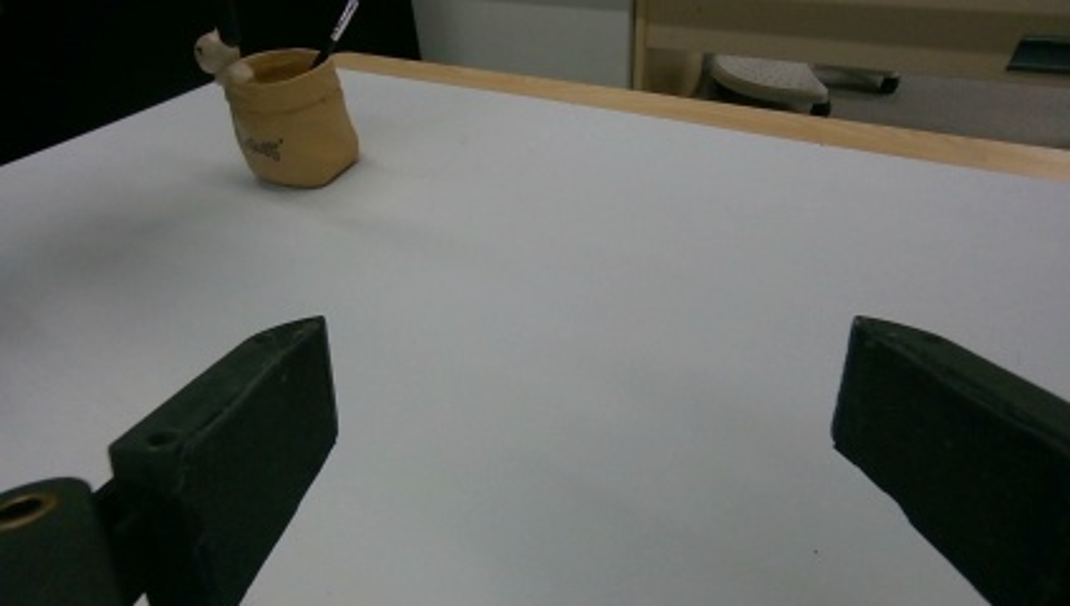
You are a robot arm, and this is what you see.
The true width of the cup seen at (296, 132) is 7.6cm.
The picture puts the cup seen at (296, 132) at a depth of 36.9cm.
